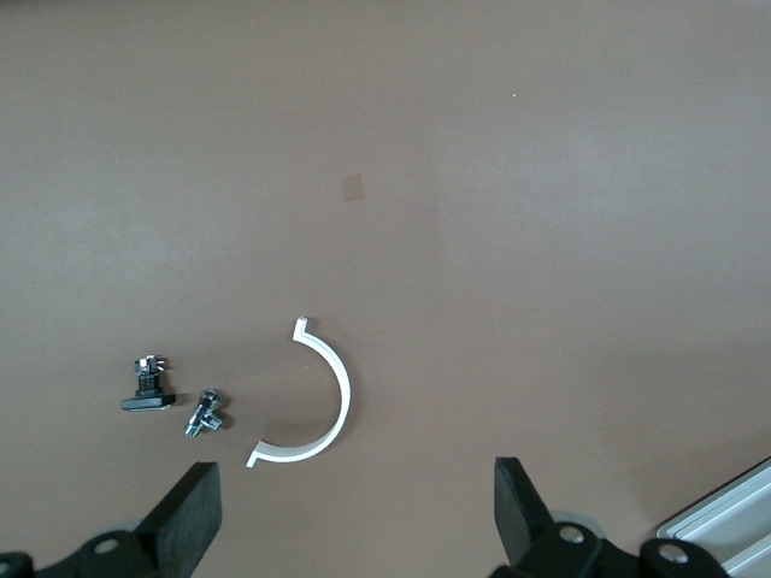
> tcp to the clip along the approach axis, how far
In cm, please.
39.0cm
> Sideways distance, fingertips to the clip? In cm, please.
Left: 4.3cm
